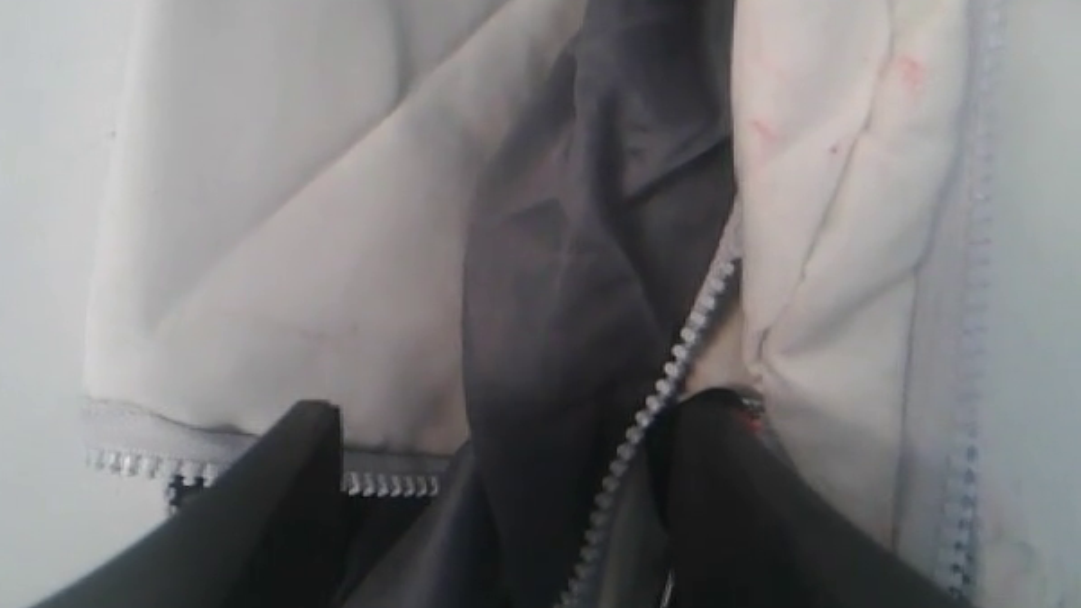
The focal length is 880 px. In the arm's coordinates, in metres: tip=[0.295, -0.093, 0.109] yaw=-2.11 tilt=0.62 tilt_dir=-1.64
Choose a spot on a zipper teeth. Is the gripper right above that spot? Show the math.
Zipper teeth: at (668, 391)
Spot straight below the gripper: (350, 362)
Error right in the picture ≈ 0.038 m
Error up in the picture ≈ 0.001 m
Picture right, in the arm's axes = (cos(yaw), sin(yaw)) = (cos(-2.11), sin(-2.11)) = (-0.513, -0.858)
Picture up, in the arm's axes = (-sin(yaw), cos(yaw)) = (0.858, -0.513)
Move = error right · picture right + error up · picture up = 0.038 · (-0.513, -0.858) + 0.001 · (0.858, -0.513) = (-0.019, -0.033) m
New position = tip + move = (0.295, -0.093) + (-0.019, -0.033) = (0.276, -0.126) m
Length of the move = √((-0.019)² + (-0.033)²) = 0.038 m
Lined up (within 0.02 m)? 0.038 ≥ 0.02, so no
